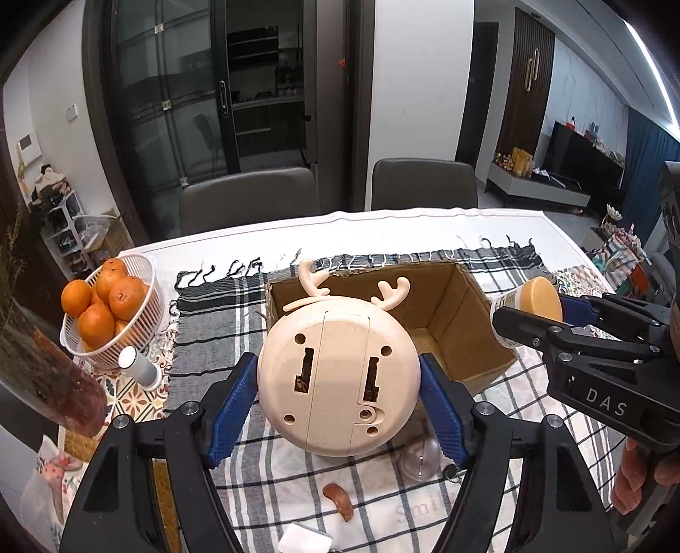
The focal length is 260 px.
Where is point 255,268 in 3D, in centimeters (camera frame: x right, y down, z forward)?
(-16.4, -4.2, 50.4)

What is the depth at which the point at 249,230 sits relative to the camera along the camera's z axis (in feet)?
1.954

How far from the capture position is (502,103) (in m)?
1.763

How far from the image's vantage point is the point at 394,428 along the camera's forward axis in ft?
0.313

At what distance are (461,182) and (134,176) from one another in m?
1.752

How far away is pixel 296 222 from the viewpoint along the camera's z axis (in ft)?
2.020

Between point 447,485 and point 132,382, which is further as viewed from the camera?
point 132,382

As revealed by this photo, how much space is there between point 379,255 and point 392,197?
0.257 m

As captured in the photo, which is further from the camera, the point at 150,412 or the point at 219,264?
the point at 219,264

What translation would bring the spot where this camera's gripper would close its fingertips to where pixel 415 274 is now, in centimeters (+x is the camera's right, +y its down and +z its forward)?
(9.2, -5.2, 16.9)

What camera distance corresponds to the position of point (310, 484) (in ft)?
0.824

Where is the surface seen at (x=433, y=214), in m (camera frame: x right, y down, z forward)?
(0.262, -0.202, 0.656)

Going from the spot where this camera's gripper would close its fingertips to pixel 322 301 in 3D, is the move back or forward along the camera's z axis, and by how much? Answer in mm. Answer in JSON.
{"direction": "back", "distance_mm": 25}

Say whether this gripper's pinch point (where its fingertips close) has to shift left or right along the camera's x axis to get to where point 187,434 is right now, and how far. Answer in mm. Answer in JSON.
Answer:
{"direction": "left", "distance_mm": 46}

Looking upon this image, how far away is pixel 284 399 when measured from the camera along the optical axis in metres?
0.096

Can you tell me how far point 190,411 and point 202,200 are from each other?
635mm

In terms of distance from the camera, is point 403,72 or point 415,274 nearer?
point 415,274

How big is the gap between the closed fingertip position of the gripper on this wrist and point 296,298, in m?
0.166

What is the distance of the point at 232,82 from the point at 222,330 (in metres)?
3.450

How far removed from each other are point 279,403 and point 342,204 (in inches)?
71.53

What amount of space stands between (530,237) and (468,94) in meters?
2.868

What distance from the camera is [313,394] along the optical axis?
0.096 m

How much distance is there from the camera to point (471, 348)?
0.290 m

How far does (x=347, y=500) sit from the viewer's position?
231 mm

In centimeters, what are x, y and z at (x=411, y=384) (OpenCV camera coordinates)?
(2.9, 3.8, 9.6)

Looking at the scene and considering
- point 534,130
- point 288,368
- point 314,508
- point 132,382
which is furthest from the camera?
point 534,130

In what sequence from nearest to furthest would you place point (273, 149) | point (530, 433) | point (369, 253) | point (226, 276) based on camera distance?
point (530, 433) → point (226, 276) → point (369, 253) → point (273, 149)
